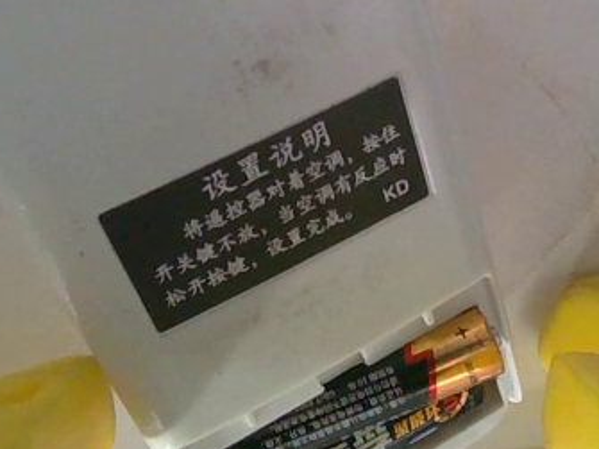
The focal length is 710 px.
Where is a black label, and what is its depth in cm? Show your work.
Location: (204, 237)
Edge pixels: (129, 274), (412, 133)
Size in pixels = √((412 - 129)² + (274 - 133)²) = 316 px
Real size ≈ 3.6 cm
Depth = focal length · real size / size in pixels = 710 · 3.6 / 316 = 8.1 cm
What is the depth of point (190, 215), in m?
0.08
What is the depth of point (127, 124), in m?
0.07
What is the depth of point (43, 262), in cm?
7.4
